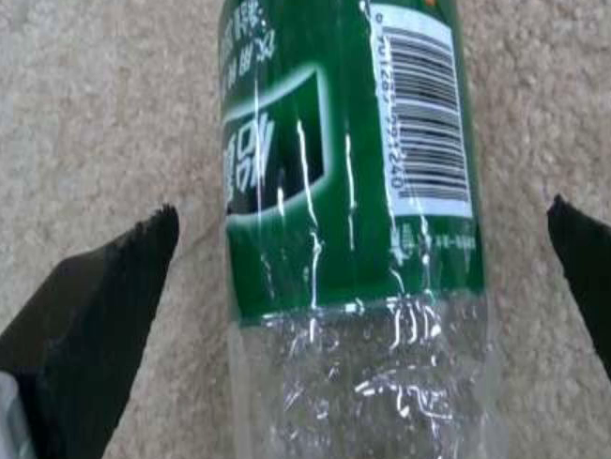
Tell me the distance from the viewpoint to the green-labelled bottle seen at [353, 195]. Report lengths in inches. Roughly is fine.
3 inches or so.
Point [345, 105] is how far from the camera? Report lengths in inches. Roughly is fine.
I'd say 3 inches.
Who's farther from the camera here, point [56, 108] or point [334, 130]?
It's point [56, 108].
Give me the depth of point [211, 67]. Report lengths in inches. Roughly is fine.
6 inches, roughly.
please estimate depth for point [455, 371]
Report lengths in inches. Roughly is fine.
The camera is 3 inches from point [455, 371].
